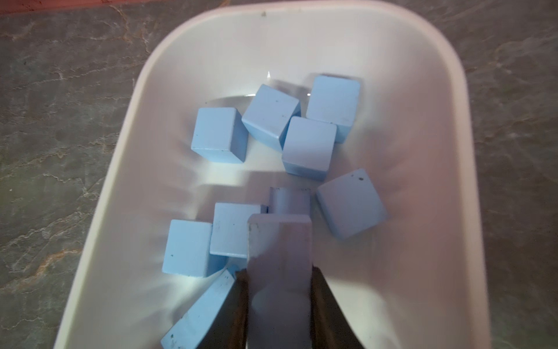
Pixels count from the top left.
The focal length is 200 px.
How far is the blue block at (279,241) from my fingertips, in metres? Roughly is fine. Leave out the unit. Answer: 0.03
